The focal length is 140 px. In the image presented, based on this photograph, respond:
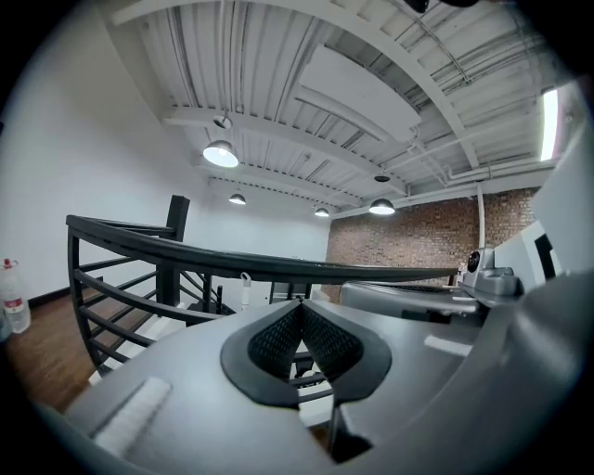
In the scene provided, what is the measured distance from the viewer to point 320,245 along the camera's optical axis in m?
6.449

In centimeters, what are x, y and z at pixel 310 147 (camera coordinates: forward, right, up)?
(222.9, 20.9, 154.1)

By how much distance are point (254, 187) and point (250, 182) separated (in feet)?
1.251

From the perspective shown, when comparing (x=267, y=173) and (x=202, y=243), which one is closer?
(x=267, y=173)

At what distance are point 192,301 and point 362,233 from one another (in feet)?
22.202

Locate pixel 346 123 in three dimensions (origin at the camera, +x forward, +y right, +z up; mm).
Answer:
(1886, 793, 1844)

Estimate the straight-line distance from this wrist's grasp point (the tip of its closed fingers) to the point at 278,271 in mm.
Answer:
326

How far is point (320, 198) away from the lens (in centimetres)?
581.7

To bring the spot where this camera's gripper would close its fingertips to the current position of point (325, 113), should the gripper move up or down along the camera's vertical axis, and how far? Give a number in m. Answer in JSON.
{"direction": "up", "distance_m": 1.951}

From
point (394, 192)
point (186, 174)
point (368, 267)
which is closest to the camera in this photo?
point (368, 267)

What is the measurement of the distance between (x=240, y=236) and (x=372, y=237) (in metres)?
4.785

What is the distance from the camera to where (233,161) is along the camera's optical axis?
174.8cm

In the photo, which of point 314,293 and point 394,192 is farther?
point 314,293

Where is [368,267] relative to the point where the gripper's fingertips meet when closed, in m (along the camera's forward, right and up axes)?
(0.435, 0.288, -0.084)

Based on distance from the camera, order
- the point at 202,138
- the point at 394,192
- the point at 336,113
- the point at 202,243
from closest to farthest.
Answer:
the point at 336,113 → the point at 202,138 → the point at 394,192 → the point at 202,243

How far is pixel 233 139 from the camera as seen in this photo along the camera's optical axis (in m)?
2.567

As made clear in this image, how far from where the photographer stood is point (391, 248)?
3.550m

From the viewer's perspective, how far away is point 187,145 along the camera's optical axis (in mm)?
2517

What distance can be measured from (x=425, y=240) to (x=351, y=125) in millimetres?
2986

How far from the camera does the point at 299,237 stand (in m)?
6.092

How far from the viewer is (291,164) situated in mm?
3506

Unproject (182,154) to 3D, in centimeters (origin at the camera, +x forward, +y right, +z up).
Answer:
(242.7, -270.3, 188.3)

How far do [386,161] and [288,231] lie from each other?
4.353 metres

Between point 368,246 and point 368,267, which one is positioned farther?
point 368,246

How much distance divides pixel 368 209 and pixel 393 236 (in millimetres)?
1409

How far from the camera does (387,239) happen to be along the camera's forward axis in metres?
3.714

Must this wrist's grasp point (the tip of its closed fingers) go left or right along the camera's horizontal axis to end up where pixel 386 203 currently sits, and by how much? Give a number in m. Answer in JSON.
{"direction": "right", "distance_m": 1.711}
